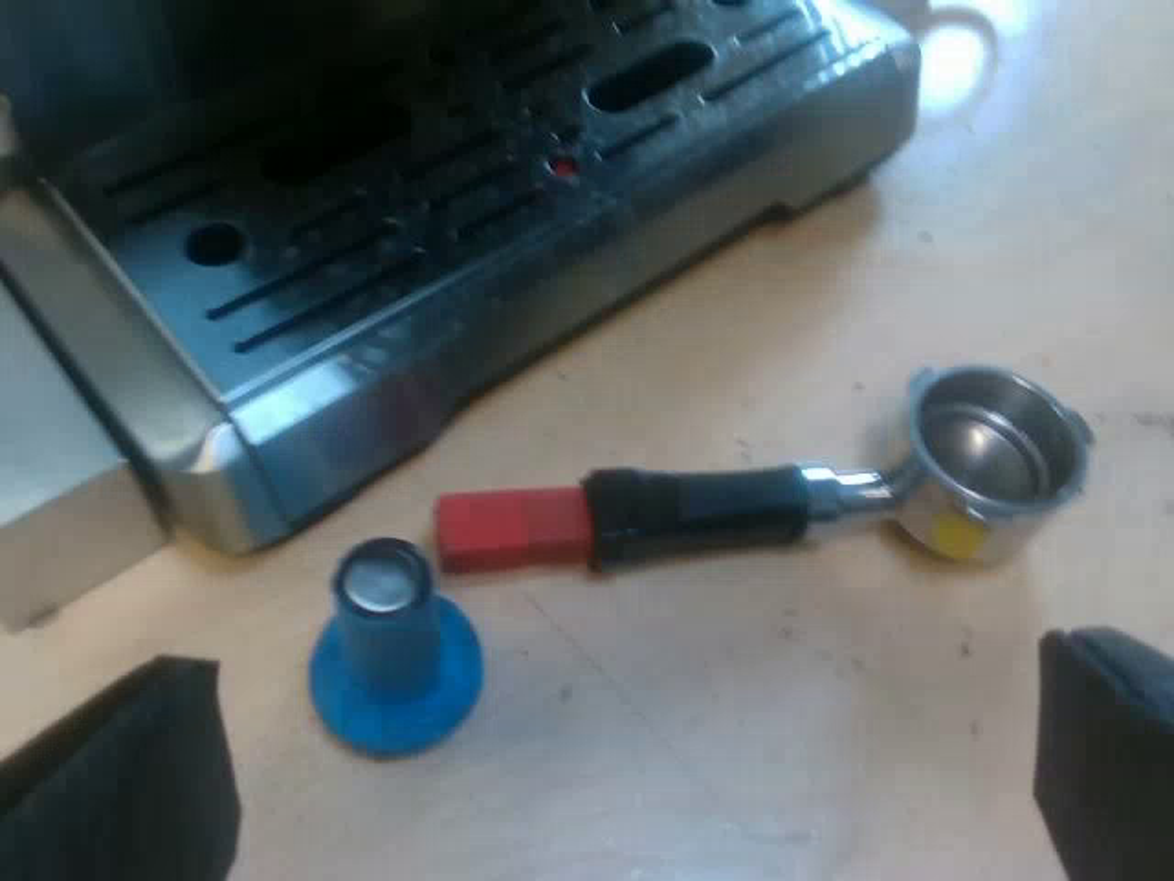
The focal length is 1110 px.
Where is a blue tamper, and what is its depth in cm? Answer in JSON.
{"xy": [397, 656], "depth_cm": 29.0}
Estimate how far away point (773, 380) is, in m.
0.41
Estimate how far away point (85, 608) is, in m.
0.34
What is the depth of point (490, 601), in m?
0.35
